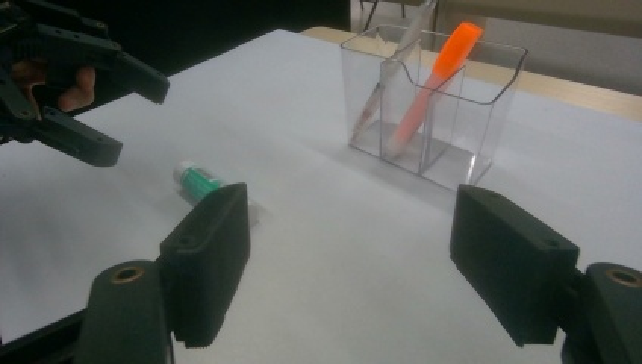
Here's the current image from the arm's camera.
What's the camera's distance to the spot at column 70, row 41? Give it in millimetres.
Its depth is about 223 millimetres.

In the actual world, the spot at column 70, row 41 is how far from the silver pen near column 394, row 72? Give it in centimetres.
approx 22.7 centimetres

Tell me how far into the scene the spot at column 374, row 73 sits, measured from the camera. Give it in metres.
I'd estimate 0.259 metres.

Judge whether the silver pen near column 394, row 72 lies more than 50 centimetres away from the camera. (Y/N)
N

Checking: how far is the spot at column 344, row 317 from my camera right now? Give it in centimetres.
20.7 centimetres.

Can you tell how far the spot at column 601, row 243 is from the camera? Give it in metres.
Maybe 0.226 metres.

